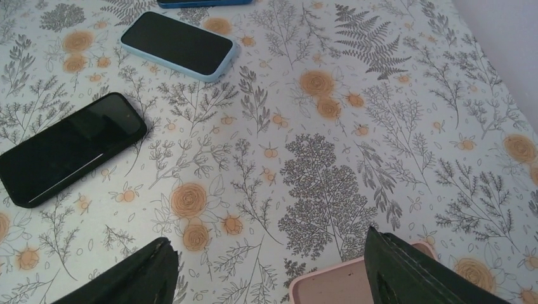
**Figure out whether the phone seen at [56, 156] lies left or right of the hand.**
Left

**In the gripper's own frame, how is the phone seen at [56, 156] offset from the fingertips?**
0.244 metres to the left; 0.059 metres down; 0.191 metres forward

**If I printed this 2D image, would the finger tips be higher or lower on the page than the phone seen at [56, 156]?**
Lower

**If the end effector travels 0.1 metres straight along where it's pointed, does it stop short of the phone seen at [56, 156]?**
Yes

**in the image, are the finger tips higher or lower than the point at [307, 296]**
Higher

